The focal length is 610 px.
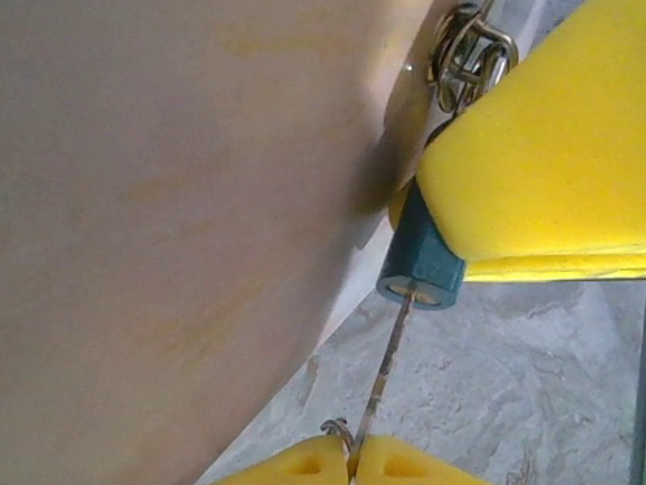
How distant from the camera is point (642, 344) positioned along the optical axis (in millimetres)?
501

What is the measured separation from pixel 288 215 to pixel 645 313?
1.839 ft

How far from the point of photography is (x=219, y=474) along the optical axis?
0.635 ft

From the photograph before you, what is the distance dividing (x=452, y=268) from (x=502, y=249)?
1.0 centimetres

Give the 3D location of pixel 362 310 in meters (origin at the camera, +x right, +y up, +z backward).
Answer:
(0.018, -0.031, -0.280)

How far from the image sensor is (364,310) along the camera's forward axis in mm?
281

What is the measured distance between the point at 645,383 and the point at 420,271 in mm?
457

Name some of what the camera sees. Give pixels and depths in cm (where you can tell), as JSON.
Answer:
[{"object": "thin silvery metal key", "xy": [381, 376]}, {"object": "small blue-bodied padlock", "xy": [423, 268], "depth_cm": 8.1}]

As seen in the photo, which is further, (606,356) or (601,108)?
(606,356)

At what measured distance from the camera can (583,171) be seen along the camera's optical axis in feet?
0.211

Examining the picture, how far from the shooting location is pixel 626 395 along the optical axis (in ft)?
1.411

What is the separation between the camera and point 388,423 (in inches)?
10.08

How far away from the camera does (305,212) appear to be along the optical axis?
76 millimetres

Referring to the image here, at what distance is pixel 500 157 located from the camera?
7.0 cm

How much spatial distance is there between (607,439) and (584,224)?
370 millimetres

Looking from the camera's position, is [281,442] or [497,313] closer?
[281,442]

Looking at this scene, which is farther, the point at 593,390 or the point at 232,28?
the point at 593,390

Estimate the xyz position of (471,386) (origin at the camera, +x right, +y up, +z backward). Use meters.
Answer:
(0.075, -0.073, -0.308)
